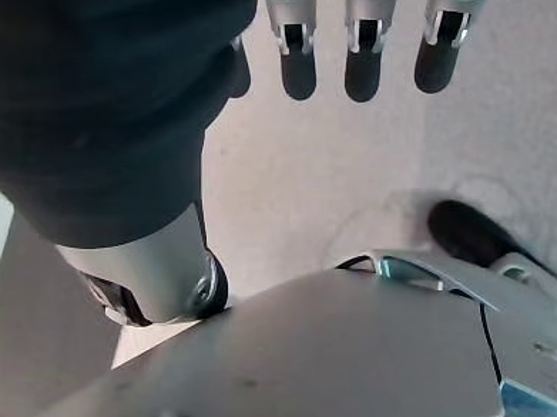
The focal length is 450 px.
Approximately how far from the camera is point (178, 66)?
0.076 metres

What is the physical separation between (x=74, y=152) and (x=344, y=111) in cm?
60.5

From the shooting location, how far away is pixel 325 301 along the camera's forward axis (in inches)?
5.11

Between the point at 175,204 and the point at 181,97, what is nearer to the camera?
the point at 181,97

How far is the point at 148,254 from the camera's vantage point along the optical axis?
0.121 metres

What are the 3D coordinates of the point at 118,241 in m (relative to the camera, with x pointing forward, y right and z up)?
(0.111, -0.038, -0.008)

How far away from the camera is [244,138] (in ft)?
2.338

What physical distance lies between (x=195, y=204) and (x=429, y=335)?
0.226ft

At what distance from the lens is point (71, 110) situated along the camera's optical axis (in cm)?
7.3

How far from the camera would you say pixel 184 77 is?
0.261ft

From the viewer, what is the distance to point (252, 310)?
0.418 ft

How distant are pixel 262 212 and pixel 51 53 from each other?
0.632 meters

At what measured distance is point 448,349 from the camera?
0.355ft

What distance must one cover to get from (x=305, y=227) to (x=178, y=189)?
1.870 feet

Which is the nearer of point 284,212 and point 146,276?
point 146,276

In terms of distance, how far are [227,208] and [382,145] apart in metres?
0.261

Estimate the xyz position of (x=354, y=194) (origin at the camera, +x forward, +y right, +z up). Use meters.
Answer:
(0.647, 0.112, 0.021)

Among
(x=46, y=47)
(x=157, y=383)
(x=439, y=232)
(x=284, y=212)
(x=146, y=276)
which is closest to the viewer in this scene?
(x=46, y=47)

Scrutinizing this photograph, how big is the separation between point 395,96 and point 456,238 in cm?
22.0

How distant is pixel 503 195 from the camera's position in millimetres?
576

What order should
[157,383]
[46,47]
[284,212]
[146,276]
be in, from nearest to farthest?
[46,47], [157,383], [146,276], [284,212]

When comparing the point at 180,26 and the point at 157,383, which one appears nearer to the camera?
the point at 180,26

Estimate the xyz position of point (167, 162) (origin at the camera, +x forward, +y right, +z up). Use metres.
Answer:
(0.094, -0.023, 0.009)
